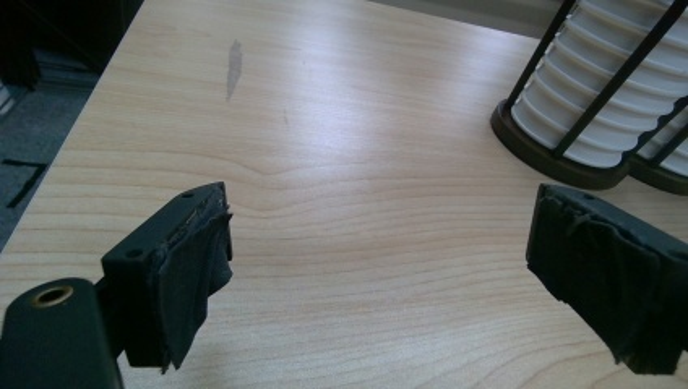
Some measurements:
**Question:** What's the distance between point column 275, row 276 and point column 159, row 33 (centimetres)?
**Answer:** 21.7 centimetres.

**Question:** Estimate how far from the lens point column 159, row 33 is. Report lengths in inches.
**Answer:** 10.0 inches.

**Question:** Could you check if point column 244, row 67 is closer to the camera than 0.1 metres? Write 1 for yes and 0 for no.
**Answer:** 0

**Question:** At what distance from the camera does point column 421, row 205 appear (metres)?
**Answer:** 0.192 metres.

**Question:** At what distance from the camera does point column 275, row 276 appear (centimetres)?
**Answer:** 13.8 centimetres.

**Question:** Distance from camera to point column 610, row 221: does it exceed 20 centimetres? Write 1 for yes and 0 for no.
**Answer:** 0

